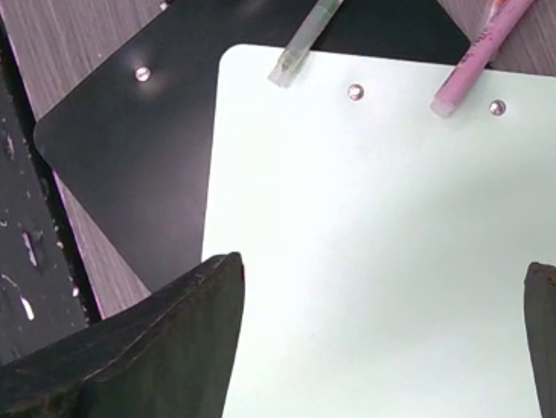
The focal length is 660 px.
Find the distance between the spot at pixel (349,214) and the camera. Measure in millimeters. About 344 millimeters.
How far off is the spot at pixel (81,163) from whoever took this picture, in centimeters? About 38.0 centimeters.
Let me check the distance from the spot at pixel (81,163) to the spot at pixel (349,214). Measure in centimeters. About 14.9 centimeters.
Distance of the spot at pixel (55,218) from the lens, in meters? About 0.393 meters.
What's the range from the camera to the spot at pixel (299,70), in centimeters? About 34.3 centimeters.
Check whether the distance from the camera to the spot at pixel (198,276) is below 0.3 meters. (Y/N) Y.
